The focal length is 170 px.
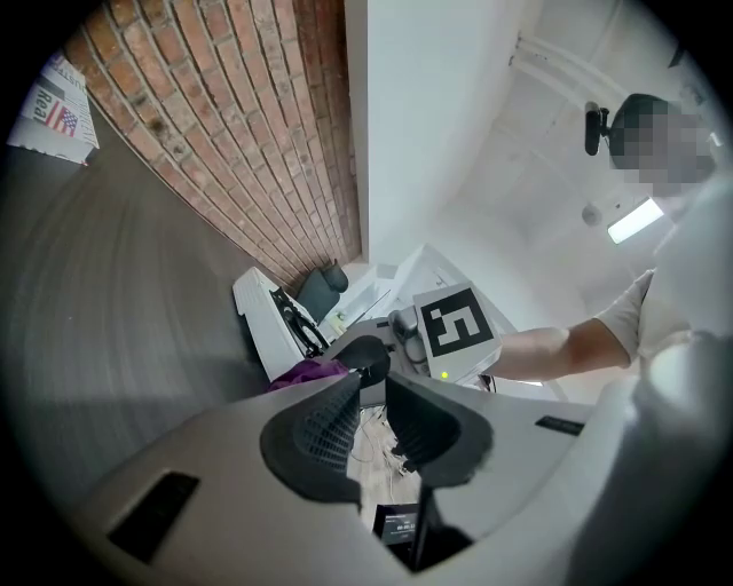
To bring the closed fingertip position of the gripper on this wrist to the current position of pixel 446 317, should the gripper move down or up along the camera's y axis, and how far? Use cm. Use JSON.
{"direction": "up", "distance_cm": 2.8}

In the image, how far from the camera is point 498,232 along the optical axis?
76.55 inches

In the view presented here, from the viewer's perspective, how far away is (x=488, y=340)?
116mm

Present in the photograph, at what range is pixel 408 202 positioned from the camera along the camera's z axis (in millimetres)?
1259

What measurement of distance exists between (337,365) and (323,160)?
0.83 metres

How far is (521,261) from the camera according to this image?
184.1 centimetres

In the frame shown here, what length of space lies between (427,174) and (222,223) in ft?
4.29

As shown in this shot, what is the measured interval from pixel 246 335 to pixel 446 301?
0.36 meters

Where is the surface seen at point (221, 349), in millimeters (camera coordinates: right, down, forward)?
(-228, 93, 211)

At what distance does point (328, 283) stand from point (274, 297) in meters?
0.98

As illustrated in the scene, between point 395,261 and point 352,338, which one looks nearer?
point 352,338

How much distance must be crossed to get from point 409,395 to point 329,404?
1.73 inches

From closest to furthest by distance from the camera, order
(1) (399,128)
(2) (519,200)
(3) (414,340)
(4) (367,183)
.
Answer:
(3) (414,340) → (1) (399,128) → (4) (367,183) → (2) (519,200)

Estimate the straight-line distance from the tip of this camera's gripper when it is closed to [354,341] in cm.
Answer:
9.5

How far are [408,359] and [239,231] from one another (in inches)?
31.68

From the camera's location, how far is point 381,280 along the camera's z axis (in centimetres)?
246.2

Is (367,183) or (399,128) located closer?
(399,128)

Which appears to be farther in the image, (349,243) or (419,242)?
(419,242)

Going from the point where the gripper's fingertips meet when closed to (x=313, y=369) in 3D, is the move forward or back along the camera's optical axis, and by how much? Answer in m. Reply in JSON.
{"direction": "forward", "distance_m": 0.054}

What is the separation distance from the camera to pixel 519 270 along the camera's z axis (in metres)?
1.81

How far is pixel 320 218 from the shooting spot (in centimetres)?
93.7

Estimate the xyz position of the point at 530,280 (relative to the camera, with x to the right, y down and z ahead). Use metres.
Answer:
(2.082, -0.112, 1.773)

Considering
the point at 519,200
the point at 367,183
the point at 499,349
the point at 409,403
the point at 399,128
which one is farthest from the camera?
the point at 519,200

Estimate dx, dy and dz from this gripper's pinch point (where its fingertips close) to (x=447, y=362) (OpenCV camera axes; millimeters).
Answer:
(54, 5, 17)

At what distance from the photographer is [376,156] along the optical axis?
0.67 m

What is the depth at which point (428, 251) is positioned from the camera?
198.2 cm

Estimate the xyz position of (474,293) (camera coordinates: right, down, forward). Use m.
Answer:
(0.094, 0.004, 0.142)
